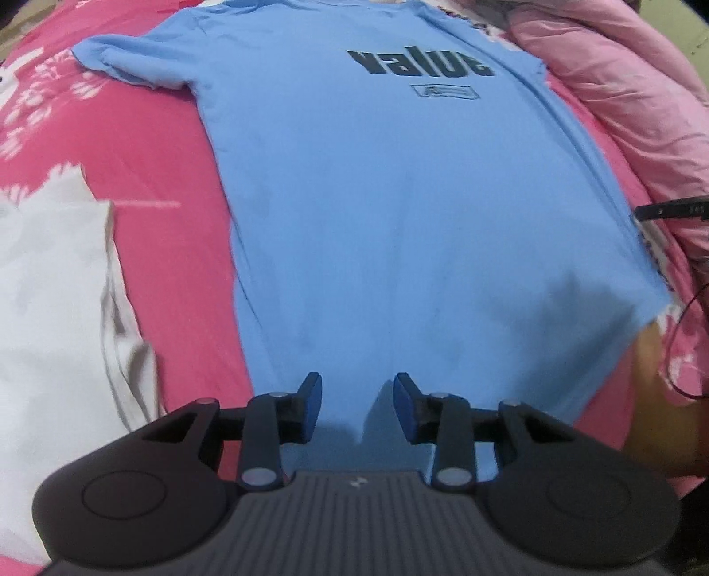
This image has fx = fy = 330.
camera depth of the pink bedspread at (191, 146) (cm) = 20
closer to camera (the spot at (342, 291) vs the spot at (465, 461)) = spot at (465, 461)
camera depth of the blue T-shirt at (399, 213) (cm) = 22
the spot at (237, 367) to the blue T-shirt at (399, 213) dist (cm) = 14
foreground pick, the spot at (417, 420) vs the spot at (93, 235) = spot at (417, 420)
